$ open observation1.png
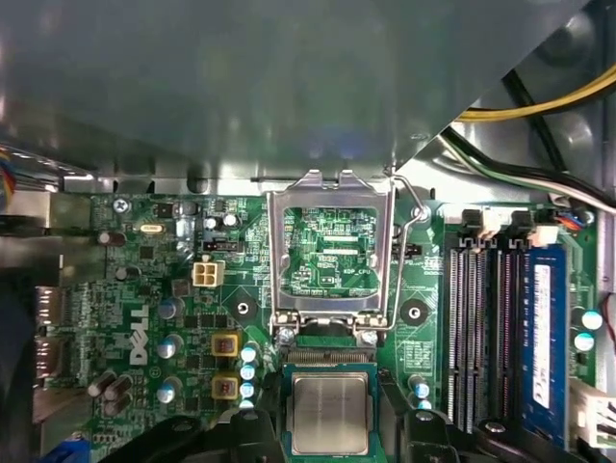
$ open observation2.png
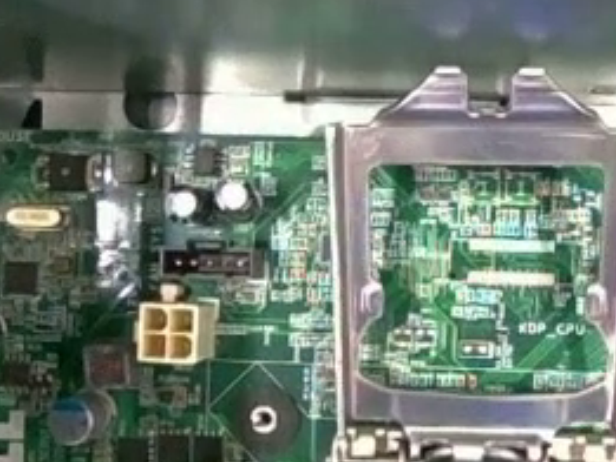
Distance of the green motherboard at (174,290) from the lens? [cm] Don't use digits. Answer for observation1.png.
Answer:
Seventeen centimetres
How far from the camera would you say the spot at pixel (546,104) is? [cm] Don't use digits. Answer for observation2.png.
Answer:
Thirteen centimetres
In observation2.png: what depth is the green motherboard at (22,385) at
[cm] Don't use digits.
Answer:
Seventeen centimetres
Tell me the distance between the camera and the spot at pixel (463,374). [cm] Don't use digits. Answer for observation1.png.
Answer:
Sixteen centimetres
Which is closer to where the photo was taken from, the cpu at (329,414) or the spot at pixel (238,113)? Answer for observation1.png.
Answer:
The spot at pixel (238,113)
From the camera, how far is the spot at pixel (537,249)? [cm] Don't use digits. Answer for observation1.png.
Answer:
Fifteen centimetres
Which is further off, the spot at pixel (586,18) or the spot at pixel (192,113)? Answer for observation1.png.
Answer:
The spot at pixel (586,18)
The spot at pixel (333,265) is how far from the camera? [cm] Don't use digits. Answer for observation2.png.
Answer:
Fifteen centimetres
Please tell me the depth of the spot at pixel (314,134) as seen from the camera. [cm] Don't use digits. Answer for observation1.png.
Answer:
Ten centimetres
